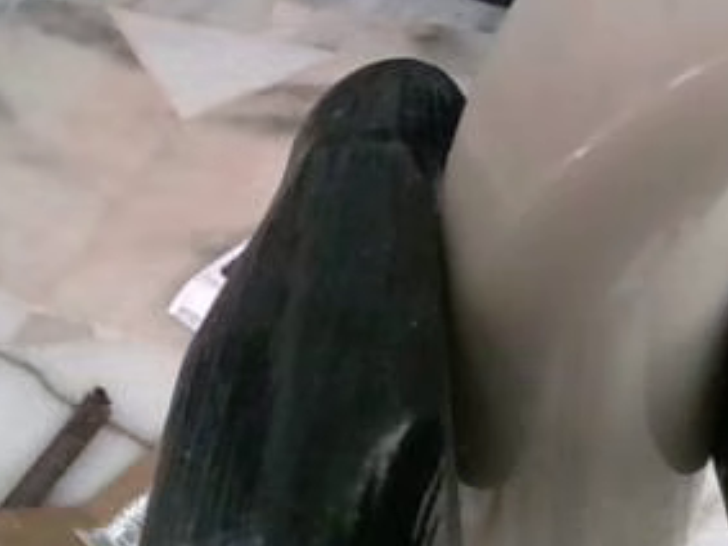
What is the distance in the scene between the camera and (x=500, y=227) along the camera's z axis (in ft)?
0.216

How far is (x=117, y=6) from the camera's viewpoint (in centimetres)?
130.8

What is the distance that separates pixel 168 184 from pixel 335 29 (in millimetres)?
320

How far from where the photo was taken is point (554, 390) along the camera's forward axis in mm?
69

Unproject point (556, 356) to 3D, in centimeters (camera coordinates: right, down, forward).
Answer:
(1.2, 0.5, 6.7)

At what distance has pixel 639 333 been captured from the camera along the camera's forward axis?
0.215ft

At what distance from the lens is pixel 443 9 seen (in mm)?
1309

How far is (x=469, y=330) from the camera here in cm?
6.9

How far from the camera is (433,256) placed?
7.0 cm

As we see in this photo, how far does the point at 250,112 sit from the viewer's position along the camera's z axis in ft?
3.869

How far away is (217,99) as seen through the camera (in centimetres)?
119.2

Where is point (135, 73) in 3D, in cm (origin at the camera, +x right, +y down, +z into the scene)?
(-26.8, -23.5, 122.3)

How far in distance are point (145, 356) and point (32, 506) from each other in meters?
0.159

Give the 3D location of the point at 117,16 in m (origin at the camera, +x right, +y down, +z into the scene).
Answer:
(-0.308, -0.321, 1.296)
